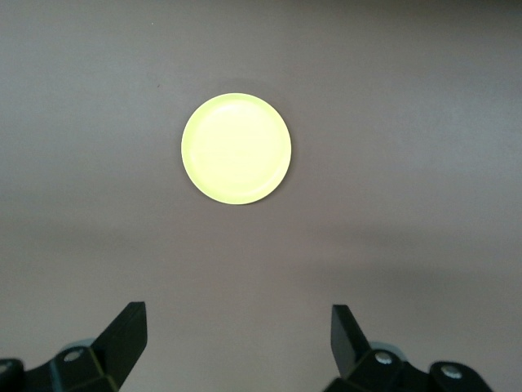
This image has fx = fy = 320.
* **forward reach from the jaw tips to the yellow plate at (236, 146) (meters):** 0.39
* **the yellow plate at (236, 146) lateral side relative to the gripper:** left
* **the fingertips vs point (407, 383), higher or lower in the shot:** higher
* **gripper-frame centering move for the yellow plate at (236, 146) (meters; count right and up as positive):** -0.03, 0.10
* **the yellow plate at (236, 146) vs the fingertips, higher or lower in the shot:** higher
